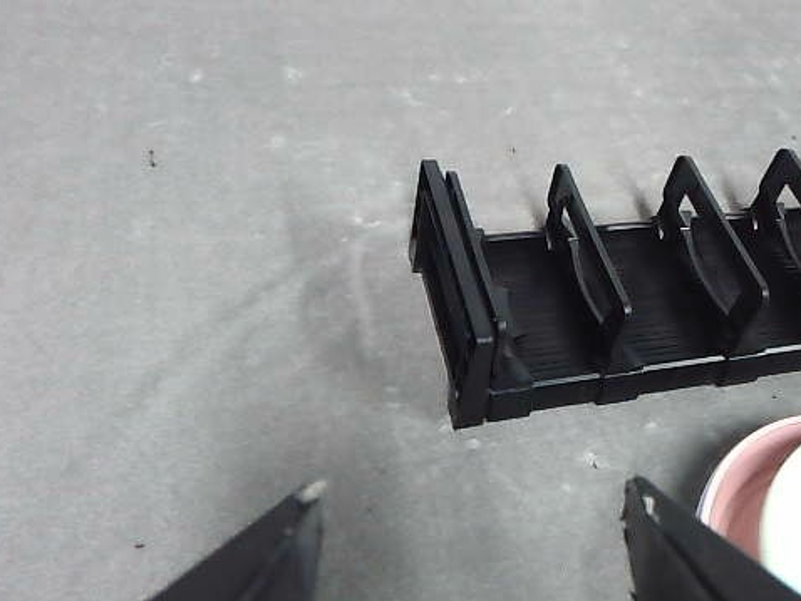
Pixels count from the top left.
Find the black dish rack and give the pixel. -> (681, 287)
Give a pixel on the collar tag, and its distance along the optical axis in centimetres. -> collar tag not visible
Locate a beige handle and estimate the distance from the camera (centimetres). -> not in frame
